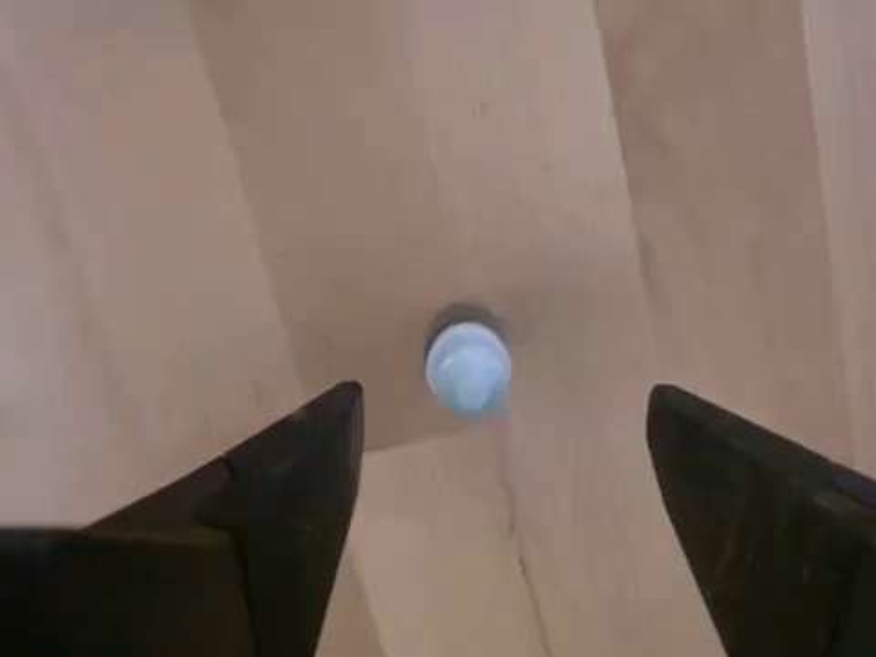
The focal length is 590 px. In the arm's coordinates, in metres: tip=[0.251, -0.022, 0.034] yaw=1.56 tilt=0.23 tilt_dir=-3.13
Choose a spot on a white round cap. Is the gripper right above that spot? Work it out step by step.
White round cap: at (466, 367)
Going straight down, the gripper lands at: (503, 409)
Error right in the picture: about -0.008 m
Error up in the picture: about 0.009 m
Picture right, in the arm's axes = (cos(yaw), sin(yaw)) = (cos(1.56), sin(1.56)) = (0.011, 1.000)
Picture up, in the arm's axes = (-sin(yaw), cos(yaw)) = (-1.000, 0.011)
Move = error right * picture right + error up * picture up = -0.008 * (0.011, 1.000) + 0.009 * (-1.000, 0.011) = (-0.009, -0.008) m
Target = tip + move = (0.251, -0.022) + (-0.009, -0.008) = (0.242, -0.030) m
Length of the move = sqrt((-0.009)^2 + (-0.008)^2) = 0.012 m
Lined up (within 0.02 m)? 0.012 < 0.02, so yes
